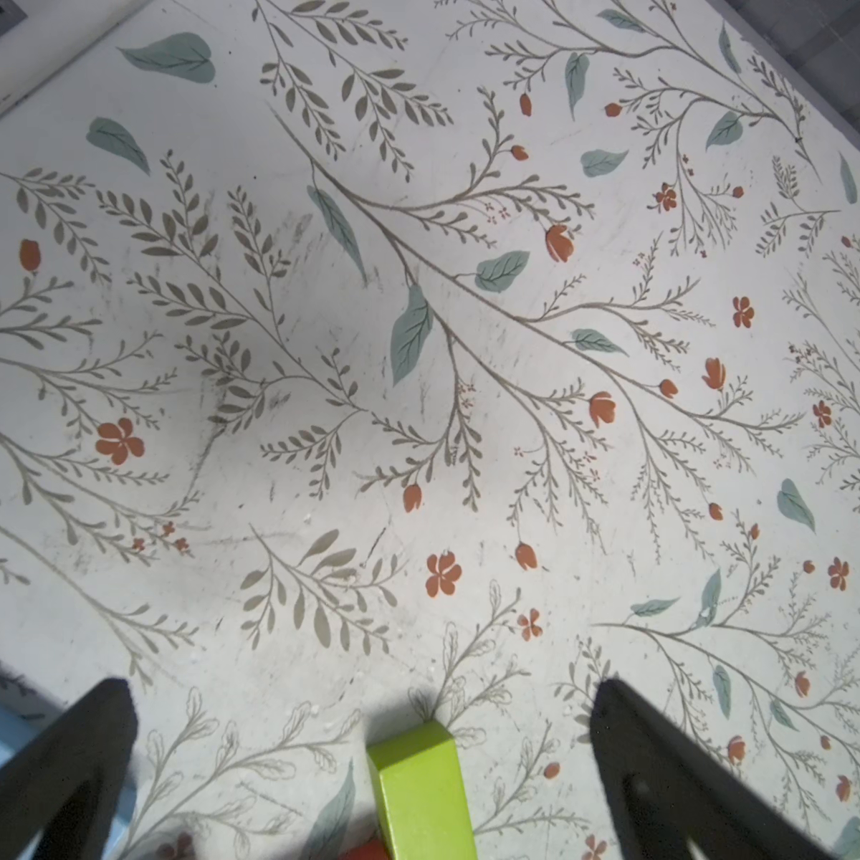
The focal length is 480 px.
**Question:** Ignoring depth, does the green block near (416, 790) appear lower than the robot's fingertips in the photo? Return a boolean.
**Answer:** True

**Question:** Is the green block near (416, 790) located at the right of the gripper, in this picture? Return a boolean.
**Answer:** True

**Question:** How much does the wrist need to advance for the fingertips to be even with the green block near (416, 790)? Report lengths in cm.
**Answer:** 3.4 centimeters

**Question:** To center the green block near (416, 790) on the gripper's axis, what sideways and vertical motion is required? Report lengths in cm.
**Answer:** Right 1.9 centimeters and down 9.1 centimeters

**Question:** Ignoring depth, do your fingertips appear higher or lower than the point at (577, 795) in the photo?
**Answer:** Higher

